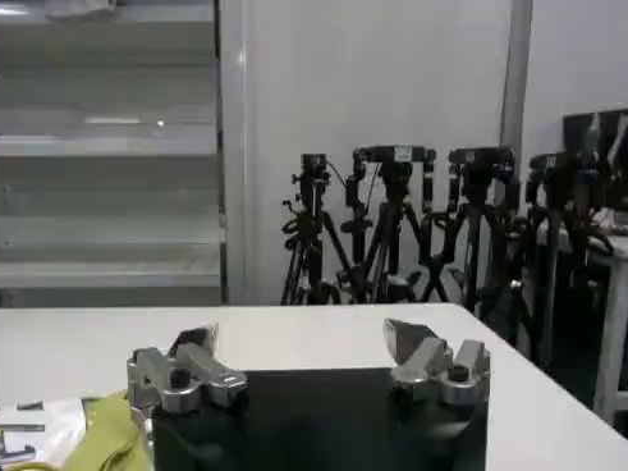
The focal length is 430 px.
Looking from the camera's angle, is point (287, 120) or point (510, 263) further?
point (287, 120)

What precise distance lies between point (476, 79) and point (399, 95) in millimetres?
320

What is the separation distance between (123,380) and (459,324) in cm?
48.9

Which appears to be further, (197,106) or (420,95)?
(420,95)

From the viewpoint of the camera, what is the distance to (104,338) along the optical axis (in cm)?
60.2

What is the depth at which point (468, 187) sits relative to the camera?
1.381 meters

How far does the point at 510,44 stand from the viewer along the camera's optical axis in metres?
1.734

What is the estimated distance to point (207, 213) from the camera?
5.019 ft

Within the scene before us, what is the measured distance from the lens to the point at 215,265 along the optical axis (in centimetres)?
123.7

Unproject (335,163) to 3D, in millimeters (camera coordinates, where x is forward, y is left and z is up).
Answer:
(1747, -86, 294)

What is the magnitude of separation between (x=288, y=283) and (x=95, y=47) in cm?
101.0

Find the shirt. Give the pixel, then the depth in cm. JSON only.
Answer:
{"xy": [23, 438], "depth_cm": 36.8}

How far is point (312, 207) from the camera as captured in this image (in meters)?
1.220

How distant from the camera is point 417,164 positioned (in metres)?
1.685

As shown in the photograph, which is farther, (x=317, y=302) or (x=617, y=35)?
(x=617, y=35)

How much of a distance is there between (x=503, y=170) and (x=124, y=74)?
4.255 ft

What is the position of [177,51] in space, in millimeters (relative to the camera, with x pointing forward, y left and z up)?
(1420, 465, 620)

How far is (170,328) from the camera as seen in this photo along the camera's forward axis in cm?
64.3
